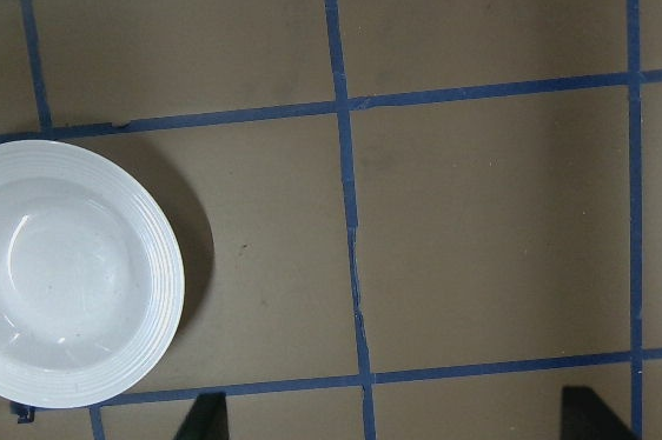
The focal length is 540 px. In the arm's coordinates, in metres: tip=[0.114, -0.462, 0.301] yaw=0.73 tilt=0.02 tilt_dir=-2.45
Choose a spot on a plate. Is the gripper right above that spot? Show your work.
Plate: pixel (79, 281)
Going straight down, the gripper lands at: (372, 239)
Error right in the image ≈ -0.250 m
Error up in the image ≈ -0.031 m
Image right, in the arm's axes = (cos(yaw), sin(yaw)) = (cos(0.73), sin(0.73)) = (0.745, 0.667)
Image up, in the arm's axes = (-sin(yaw), cos(yaw)) = (-0.667, 0.745)
Move = error right × image right + error up × image up = -0.250 × (0.745, 0.667) + (-0.031) × (-0.667, 0.745) = (-0.166, -0.190) m
New position = tip + move = (0.114, -0.462) + (-0.166, -0.190) = (-0.052, -0.652) m
Length of the move = √((-0.166)² + (-0.190)²) = 0.252 m
Lined up (within 0.02 m)? 0.252 ≥ 0.02, so no
